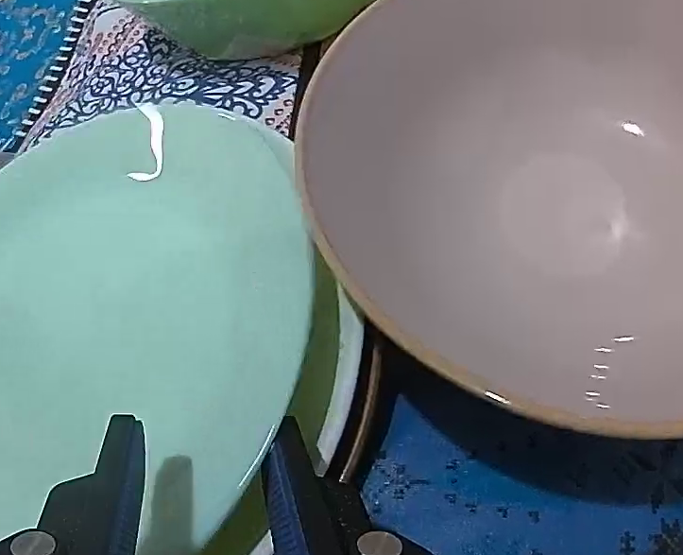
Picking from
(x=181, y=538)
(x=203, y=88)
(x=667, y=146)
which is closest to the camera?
(x=181, y=538)

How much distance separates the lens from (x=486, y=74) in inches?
6.81

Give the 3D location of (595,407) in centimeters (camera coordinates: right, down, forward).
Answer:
(4.8, 2.3, 9.9)

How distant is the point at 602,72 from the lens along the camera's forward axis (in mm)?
167

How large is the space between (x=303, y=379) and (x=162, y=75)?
168mm

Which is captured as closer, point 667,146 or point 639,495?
point 639,495

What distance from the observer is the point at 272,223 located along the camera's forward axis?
5.91 inches

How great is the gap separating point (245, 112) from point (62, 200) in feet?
0.246

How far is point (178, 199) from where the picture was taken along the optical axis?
0.550ft

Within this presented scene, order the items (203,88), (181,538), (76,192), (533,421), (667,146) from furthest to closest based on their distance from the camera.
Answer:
(203,88) → (76,192) → (667,146) → (533,421) → (181,538)

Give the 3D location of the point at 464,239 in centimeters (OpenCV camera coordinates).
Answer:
(3.4, -1.0, 16.0)

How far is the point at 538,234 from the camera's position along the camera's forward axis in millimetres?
163

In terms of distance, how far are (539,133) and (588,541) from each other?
118 mm

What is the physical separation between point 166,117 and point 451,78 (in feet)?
0.298

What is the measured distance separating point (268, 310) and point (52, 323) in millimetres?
78

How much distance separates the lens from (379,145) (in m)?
0.156

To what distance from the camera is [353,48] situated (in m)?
0.159

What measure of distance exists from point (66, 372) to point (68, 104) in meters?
0.159

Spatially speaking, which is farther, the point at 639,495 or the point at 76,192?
the point at 76,192

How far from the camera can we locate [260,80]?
0.223 metres

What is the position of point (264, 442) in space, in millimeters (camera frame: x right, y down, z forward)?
(-15, 34, 119)

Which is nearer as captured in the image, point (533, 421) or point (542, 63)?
point (533, 421)

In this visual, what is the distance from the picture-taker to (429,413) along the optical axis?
14.1 centimetres
